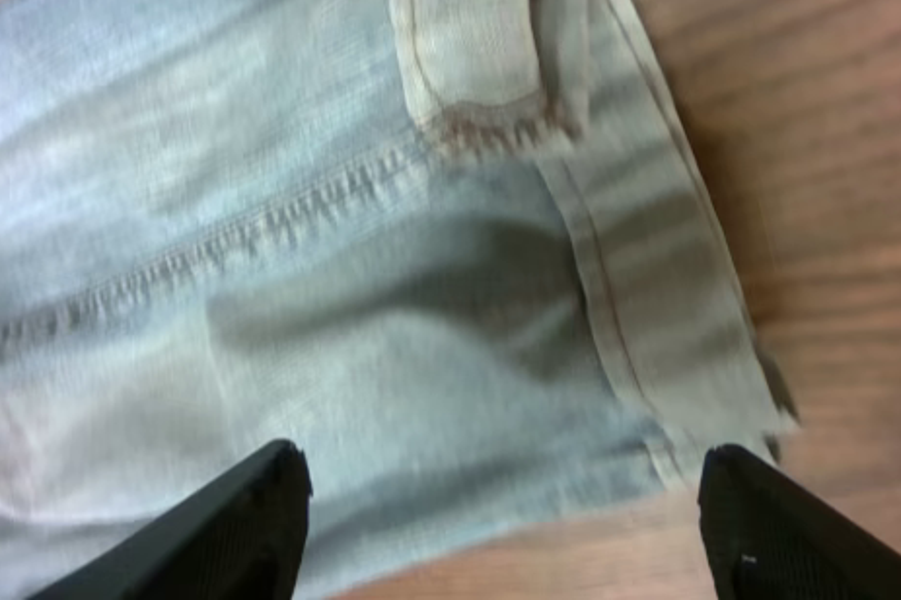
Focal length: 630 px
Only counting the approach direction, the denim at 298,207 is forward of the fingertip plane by 0.105 meters.
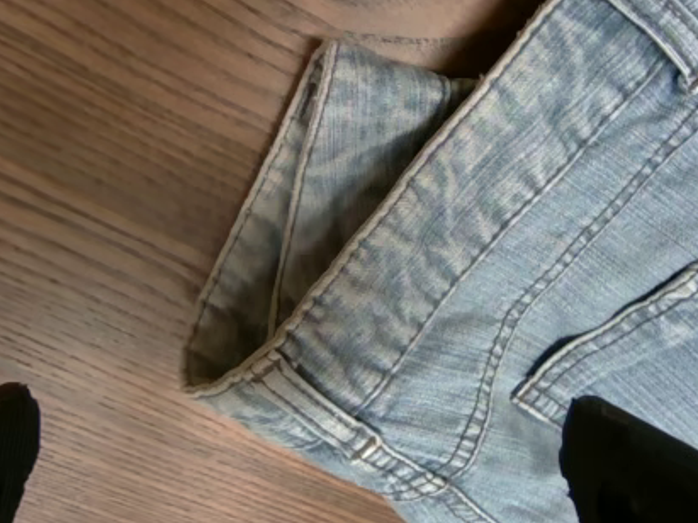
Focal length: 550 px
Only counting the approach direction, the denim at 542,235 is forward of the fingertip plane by 0.113 meters.
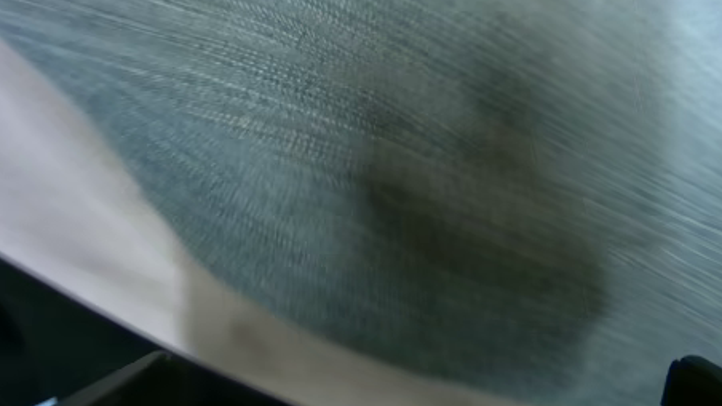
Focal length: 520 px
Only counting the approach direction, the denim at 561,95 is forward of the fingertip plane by 0.050 meters.
